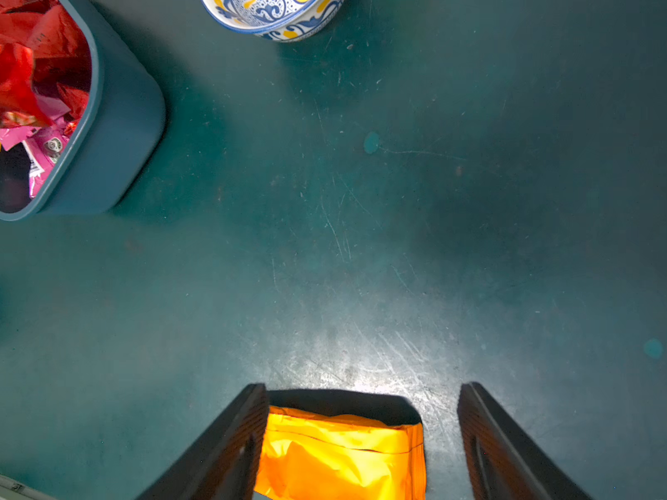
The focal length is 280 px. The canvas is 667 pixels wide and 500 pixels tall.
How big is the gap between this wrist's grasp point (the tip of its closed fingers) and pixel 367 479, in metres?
0.127

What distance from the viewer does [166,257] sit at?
0.909 ft

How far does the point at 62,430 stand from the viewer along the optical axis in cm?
31.7

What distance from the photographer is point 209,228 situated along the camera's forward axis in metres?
0.262

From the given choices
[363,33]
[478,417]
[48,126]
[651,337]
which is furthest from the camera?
[48,126]

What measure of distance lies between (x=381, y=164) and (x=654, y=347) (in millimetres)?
198

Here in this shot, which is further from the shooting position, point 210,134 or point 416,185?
point 210,134

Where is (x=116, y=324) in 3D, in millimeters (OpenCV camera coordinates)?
(-219, 71, 296)

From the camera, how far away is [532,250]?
17.7cm

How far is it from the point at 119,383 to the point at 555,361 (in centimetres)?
37.9

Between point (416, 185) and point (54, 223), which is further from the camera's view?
point (54, 223)

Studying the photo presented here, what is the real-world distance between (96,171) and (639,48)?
401 millimetres

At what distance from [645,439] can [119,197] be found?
44.1 cm

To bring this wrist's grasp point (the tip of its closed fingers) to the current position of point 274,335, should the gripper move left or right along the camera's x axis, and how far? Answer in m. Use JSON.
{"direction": "left", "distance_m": 0.059}

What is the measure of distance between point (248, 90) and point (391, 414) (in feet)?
0.905

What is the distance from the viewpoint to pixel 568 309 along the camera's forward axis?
0.558 feet

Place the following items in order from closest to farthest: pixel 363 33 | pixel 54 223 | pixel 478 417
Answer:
pixel 478 417
pixel 363 33
pixel 54 223

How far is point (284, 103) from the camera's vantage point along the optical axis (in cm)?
24.0

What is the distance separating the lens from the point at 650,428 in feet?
0.510

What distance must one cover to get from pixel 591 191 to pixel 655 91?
0.213 feet

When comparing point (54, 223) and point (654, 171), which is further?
point (54, 223)

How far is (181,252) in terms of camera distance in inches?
10.69

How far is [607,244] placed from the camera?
6.47 inches

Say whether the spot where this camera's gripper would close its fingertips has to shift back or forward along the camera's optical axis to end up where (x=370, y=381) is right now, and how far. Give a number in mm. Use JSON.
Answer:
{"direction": "forward", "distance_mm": 116}

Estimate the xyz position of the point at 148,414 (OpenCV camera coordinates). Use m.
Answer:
(-0.176, 0.147, 0.279)

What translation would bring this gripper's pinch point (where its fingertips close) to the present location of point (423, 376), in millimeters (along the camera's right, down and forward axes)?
(55, 34, 103)

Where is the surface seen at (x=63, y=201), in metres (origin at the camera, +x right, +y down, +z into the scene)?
(-0.225, -0.038, 0.246)
